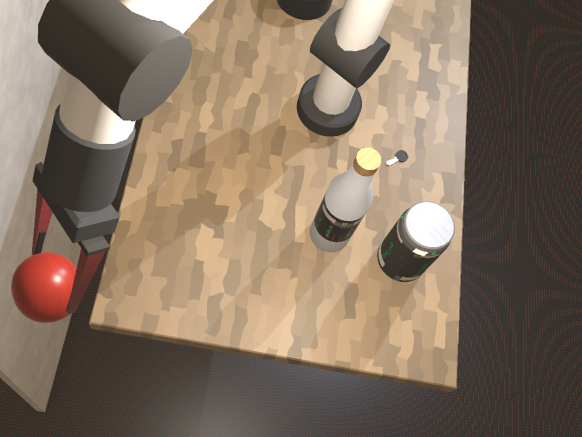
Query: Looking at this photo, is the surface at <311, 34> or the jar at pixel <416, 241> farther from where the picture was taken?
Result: surface at <311, 34>
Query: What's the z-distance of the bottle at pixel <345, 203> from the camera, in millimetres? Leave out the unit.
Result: 907
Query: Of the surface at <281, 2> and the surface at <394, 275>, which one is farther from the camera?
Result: surface at <281, 2>
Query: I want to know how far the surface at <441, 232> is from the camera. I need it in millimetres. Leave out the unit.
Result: 934
